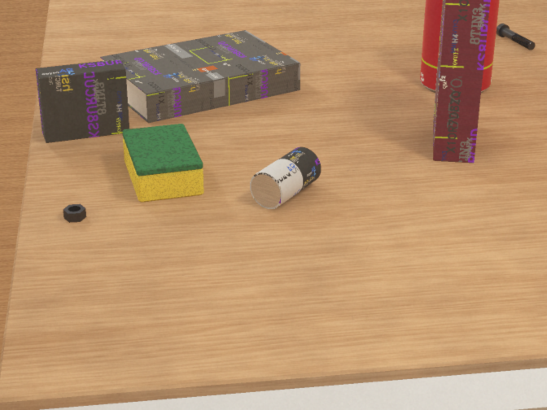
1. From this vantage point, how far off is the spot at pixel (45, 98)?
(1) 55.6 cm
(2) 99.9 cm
2
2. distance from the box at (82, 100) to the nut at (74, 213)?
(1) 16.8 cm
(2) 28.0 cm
1
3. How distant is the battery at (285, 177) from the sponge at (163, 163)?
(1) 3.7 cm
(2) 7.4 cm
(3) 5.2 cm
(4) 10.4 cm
4
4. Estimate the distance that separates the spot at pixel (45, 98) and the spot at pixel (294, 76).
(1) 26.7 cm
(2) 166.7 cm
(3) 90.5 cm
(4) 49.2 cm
1
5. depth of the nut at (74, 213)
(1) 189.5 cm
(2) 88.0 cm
2
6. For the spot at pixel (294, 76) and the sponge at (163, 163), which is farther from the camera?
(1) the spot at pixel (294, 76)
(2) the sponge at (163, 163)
1
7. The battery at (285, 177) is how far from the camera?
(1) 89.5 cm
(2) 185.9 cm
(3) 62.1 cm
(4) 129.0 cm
1
